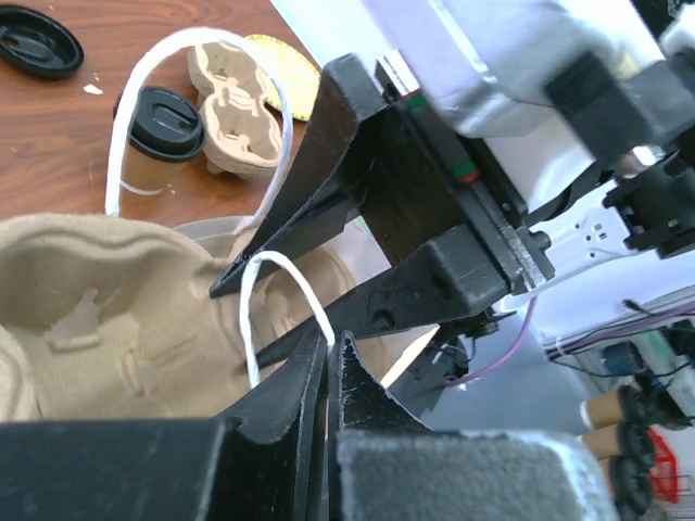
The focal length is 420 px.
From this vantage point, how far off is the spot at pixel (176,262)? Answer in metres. It's about 0.183m away.
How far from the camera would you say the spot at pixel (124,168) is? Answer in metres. The camera is 0.450m from the spot at pixel (124,168).
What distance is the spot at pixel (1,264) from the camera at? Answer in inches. That's 5.1in.
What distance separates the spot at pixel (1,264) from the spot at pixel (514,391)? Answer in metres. About 0.776m apart.
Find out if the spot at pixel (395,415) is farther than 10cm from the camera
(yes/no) No.
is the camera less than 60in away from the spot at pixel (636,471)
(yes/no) Yes.
